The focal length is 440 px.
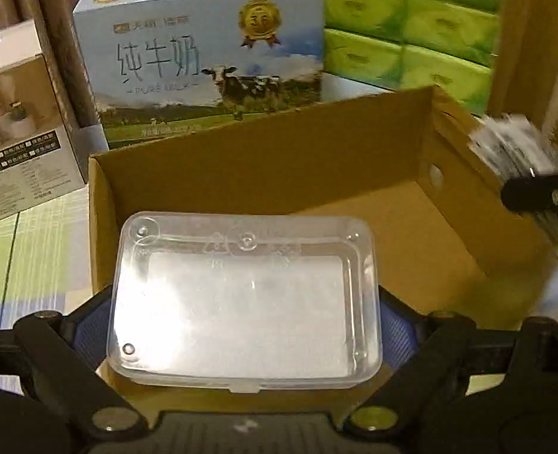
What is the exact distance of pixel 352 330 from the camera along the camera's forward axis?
0.127 metres

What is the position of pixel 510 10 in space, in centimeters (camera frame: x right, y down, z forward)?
(44.3, -38.8, 67.3)

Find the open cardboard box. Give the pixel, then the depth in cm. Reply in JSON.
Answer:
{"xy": [274, 170], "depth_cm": 40.6}

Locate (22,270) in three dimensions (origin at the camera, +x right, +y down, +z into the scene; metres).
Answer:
(-0.268, 0.051, 0.410)

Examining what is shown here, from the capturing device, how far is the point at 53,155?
44.3 cm

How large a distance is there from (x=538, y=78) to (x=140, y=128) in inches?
33.94

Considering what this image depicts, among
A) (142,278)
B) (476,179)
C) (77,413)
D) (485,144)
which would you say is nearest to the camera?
(77,413)

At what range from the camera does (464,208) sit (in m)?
0.416

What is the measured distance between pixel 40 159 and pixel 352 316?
1.410ft

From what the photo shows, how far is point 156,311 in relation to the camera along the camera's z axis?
0.414 ft

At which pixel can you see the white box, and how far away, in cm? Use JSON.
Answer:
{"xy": [5, 122], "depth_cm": 38.4}

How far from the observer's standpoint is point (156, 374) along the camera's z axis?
11.7cm

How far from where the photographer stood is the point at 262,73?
47.6cm

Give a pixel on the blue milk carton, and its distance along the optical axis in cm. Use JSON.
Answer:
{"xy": [201, 57], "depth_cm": 45.0}

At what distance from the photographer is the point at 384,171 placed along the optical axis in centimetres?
46.3

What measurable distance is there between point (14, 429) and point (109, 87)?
0.474m

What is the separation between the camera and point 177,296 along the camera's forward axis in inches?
5.08

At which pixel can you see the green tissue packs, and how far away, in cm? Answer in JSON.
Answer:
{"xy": [411, 3], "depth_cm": 51.0}

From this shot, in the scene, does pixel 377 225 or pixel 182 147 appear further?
pixel 377 225

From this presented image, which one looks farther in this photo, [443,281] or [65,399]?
[443,281]

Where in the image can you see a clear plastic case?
(246,297)

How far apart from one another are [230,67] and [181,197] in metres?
0.169
